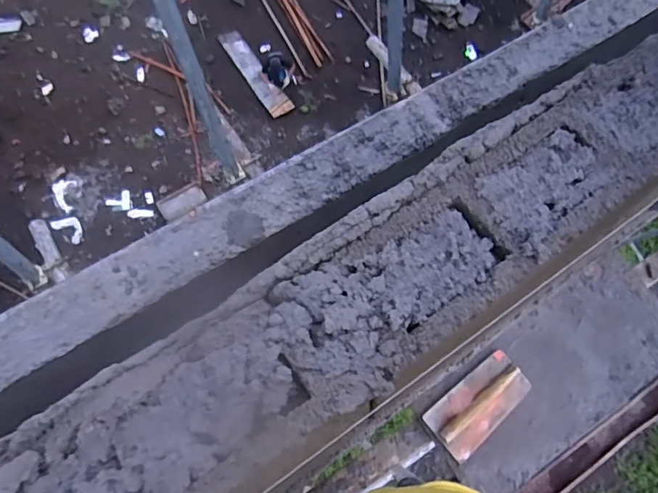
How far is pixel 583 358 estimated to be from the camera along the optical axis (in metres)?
1.396

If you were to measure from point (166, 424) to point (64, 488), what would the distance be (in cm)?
6.6

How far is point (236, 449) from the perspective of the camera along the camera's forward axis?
1.018ft

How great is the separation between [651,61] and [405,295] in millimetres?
305

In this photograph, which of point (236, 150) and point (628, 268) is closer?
point (628, 268)

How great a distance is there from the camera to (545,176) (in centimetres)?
38.1

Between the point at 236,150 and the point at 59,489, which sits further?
the point at 236,150

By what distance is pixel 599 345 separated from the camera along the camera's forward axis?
1409mm

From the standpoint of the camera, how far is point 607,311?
1.453 metres

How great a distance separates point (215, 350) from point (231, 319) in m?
0.024

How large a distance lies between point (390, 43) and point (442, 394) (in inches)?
45.55

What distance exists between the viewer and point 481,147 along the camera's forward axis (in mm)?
392

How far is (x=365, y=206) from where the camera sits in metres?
0.370

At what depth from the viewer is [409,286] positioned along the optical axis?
13.78 inches

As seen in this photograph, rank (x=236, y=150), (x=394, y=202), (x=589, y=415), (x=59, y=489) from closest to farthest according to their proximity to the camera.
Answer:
(x=59, y=489) < (x=394, y=202) < (x=589, y=415) < (x=236, y=150)

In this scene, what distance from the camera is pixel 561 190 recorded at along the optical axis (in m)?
0.376

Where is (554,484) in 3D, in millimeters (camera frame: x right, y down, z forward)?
(598, 631, 1316)

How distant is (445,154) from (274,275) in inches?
6.37

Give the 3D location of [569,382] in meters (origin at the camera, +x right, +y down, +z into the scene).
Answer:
(0.666, 0.377, 1.376)

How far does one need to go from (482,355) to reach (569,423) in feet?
0.938

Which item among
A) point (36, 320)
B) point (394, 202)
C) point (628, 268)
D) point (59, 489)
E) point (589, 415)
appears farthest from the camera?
point (628, 268)

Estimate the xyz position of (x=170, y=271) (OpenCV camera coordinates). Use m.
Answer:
(-0.240, 0.038, 0.778)

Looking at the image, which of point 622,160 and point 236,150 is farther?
point 236,150
